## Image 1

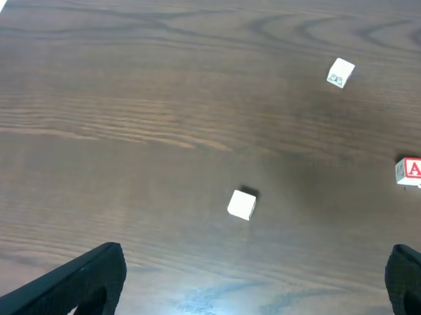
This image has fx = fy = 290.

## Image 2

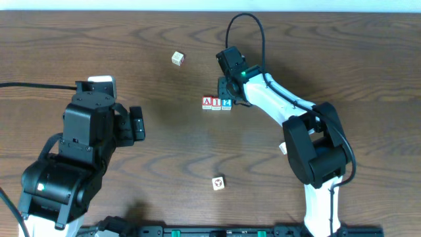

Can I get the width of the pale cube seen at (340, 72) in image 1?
About 3.3 centimetres.
